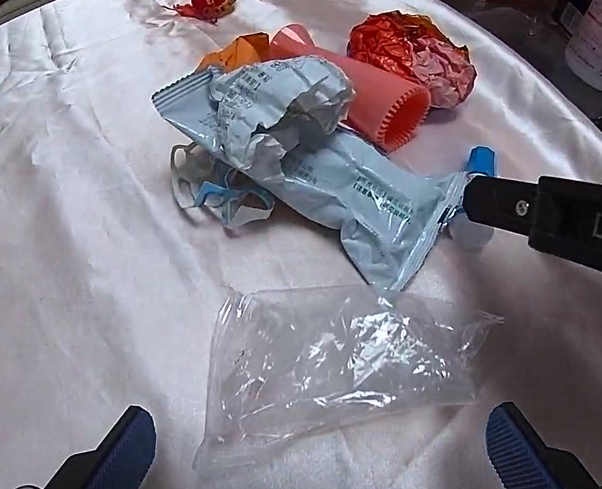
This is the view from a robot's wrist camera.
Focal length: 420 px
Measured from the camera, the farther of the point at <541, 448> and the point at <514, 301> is the point at <514, 301>.
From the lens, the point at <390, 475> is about 12.3 cm away.
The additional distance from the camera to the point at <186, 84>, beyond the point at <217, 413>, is 2.5 cm.
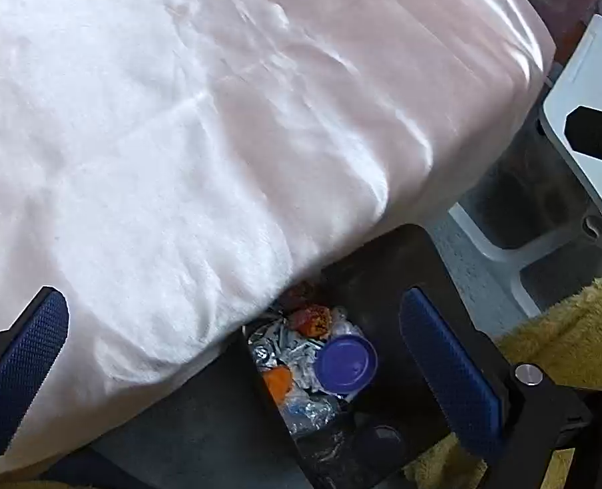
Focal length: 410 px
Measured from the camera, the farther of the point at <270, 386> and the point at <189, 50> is the point at <270, 386>.
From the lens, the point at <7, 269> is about 13.3 cm away.
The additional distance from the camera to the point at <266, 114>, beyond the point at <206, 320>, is 3.2 cm.
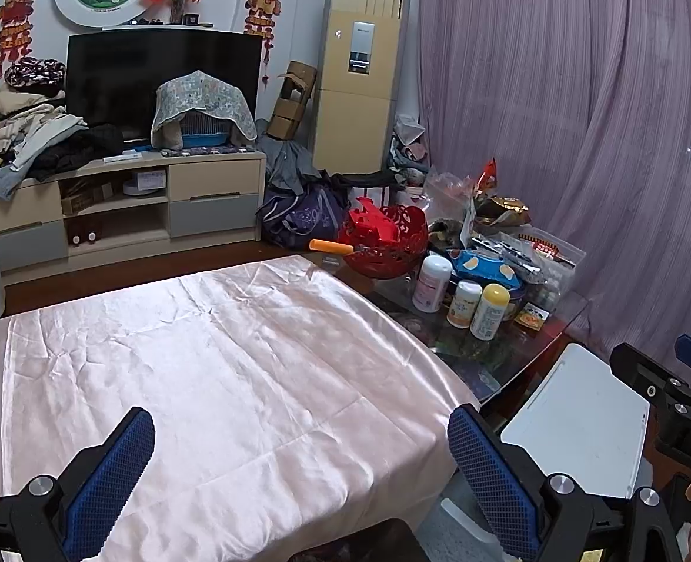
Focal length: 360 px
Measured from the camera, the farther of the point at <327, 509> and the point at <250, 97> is the point at <250, 97>.
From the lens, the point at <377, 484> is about 36.4 cm away.
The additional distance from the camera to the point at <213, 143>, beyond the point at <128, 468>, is 154.2 cm.
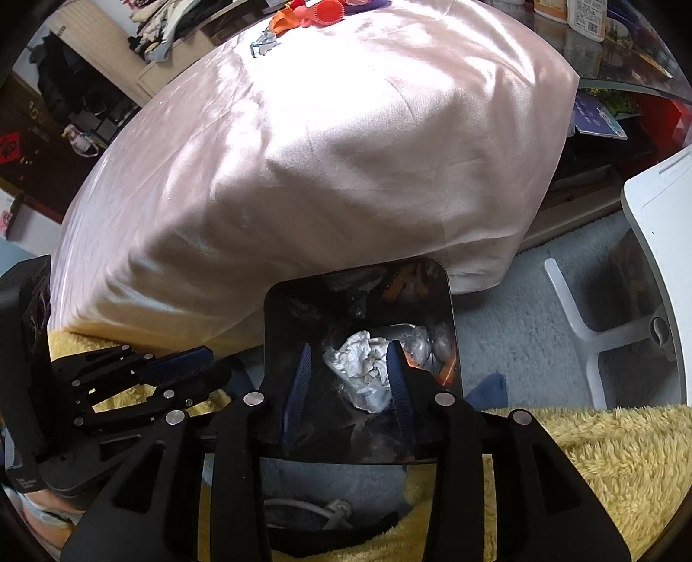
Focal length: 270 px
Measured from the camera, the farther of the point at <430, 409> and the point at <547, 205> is the point at <547, 205>.
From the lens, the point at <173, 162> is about 17.2 cm away.
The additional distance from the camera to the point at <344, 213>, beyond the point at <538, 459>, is 12.3 cm.
